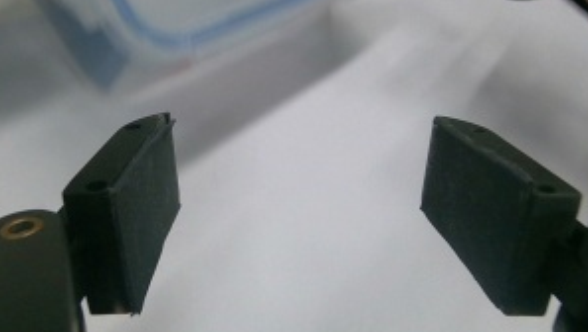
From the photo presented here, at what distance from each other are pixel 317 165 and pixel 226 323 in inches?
3.68

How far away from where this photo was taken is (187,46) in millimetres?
146

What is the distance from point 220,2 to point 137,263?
4.30 inches

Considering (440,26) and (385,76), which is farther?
(440,26)

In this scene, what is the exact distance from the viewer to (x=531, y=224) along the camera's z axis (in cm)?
7.8

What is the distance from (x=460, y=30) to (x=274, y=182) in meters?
0.251

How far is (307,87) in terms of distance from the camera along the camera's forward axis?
0.820ft

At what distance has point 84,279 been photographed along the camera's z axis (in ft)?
0.253

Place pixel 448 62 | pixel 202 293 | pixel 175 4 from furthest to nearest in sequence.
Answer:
pixel 448 62
pixel 202 293
pixel 175 4

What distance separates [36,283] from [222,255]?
0.121 m

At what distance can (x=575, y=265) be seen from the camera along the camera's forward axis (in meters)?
0.076

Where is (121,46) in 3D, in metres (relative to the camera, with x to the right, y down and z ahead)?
(-0.056, -0.039, 0.137)

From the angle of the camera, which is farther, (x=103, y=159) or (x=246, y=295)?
(x=246, y=295)

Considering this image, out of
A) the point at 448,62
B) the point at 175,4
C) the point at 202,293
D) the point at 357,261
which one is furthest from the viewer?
the point at 448,62

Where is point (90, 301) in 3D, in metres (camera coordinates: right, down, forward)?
(-0.038, 0.025, 0.079)

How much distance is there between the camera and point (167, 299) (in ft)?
0.522

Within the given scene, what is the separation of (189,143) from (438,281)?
0.462 feet

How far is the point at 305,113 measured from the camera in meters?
0.239

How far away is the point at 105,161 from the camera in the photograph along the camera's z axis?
8.1 cm

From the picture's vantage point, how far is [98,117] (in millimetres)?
183

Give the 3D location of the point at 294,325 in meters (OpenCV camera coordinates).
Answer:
(0.000, 0.064, 0.176)

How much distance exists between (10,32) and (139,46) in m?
0.092

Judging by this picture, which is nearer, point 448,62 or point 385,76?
point 385,76
